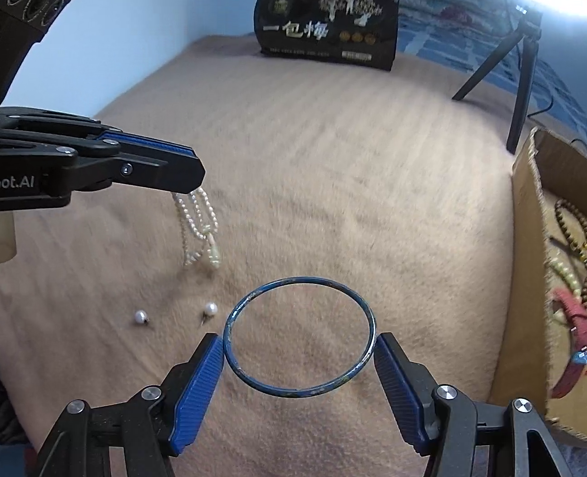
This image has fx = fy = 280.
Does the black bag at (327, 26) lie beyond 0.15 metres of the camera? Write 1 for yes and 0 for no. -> 1
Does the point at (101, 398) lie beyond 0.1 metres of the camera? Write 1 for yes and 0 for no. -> 1
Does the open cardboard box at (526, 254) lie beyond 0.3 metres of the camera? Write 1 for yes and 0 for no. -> 0
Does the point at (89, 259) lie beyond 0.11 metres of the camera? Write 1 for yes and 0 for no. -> 1
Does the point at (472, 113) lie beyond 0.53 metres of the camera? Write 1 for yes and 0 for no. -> 0
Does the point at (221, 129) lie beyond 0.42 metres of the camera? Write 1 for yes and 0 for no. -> 0
